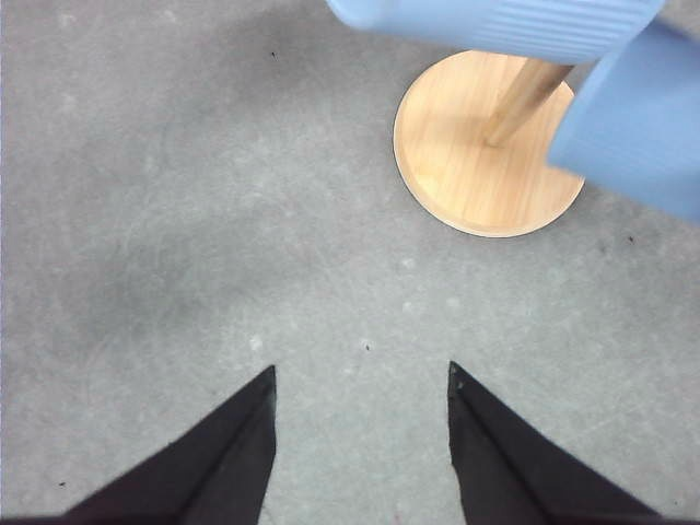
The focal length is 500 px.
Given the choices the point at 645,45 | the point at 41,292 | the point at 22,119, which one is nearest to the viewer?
the point at 645,45

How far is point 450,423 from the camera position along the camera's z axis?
0.12 m

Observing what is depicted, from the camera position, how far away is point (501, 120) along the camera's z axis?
351 millimetres

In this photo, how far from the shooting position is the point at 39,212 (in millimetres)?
369

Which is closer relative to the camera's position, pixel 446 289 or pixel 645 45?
pixel 645 45

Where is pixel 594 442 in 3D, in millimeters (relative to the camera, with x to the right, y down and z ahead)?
(163, 128, 355)

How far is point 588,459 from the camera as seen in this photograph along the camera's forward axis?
1.155 feet

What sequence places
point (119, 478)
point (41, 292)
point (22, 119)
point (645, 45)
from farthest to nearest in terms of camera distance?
point (22, 119)
point (41, 292)
point (645, 45)
point (119, 478)

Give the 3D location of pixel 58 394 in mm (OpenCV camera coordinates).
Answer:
(-210, 91, 344)

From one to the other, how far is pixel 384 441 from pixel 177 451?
0.928ft

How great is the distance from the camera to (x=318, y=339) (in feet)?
1.18

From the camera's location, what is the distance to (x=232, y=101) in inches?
15.59

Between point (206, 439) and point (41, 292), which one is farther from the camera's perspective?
point (41, 292)

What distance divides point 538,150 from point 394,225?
0.13 m

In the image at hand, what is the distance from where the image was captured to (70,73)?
39.4cm

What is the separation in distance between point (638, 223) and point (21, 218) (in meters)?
0.47

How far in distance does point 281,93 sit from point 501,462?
0.37m

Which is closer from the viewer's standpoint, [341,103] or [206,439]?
[206,439]

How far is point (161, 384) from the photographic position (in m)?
0.35

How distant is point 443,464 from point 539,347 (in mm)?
110

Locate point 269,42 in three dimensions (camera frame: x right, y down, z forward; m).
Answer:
(-0.077, -0.180, 0.408)

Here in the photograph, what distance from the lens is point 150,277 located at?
1.193 ft

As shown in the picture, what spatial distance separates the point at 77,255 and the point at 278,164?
6.32 inches
